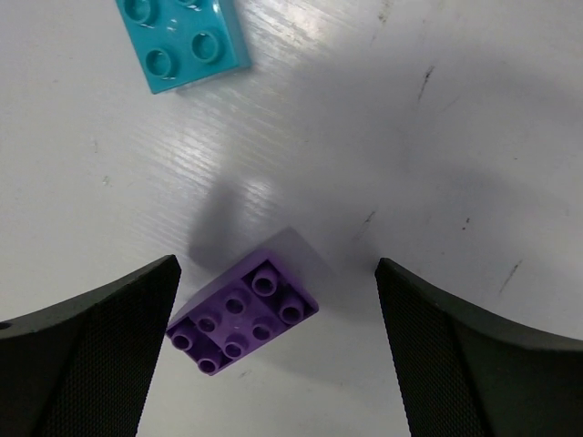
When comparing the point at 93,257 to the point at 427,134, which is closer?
the point at 427,134

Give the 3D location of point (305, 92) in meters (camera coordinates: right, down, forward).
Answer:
(0.005, -0.046, 0.126)

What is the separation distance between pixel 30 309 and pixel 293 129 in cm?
16.7

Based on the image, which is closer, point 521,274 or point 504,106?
point 504,106

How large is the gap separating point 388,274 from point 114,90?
12.5cm

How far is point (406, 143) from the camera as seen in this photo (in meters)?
0.13

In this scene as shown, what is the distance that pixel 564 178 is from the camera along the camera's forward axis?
126mm

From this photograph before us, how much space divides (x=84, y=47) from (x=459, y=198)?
15.0cm

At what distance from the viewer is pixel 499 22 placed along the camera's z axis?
0.11 meters

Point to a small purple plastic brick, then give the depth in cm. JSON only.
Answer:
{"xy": [244, 315], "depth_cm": 14.5}

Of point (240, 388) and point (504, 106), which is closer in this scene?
point (504, 106)

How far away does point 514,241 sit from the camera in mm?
137

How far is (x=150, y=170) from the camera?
5.72 inches

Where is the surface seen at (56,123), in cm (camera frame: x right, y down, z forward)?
(-9.5, -3.9, 14.3)

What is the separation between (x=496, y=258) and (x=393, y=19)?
97mm

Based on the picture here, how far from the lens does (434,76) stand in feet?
0.39

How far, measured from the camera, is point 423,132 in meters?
0.13

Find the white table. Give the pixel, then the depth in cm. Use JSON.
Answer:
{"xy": [455, 127], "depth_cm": 12.4}

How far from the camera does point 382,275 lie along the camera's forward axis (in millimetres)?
141
